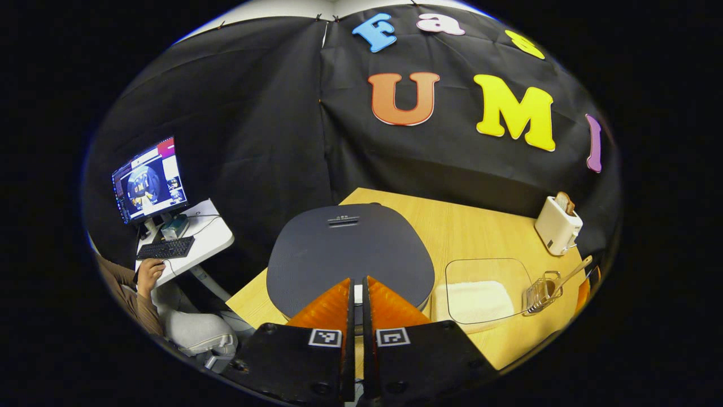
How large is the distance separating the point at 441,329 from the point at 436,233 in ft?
1.611

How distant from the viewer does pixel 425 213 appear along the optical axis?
61.6 centimetres

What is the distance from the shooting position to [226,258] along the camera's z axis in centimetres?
66.1

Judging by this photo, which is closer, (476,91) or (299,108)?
(476,91)

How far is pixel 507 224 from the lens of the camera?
1.633 feet

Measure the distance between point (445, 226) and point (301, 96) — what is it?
0.895 metres

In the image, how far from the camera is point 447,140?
56.4 centimetres

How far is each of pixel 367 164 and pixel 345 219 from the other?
1.932 ft

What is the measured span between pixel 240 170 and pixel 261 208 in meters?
0.258

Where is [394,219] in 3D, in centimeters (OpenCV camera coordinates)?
(5.2, 2.5, 26.3)

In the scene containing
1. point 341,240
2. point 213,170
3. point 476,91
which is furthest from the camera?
point 213,170

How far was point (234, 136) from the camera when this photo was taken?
0.611m

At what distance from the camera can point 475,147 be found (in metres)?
0.514

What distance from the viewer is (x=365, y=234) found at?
23.3 cm

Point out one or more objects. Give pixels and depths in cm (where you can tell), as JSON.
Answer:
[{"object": "small desk", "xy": [197, 237]}, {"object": "shallow rice container", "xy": [480, 291], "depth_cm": 28.6}, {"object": "dark rice cooker", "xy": [350, 249], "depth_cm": 20.9}]

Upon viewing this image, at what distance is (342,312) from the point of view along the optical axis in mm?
91

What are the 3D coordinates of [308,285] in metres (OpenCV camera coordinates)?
(-0.051, 0.090, 0.157)

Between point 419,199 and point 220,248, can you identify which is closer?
point 220,248
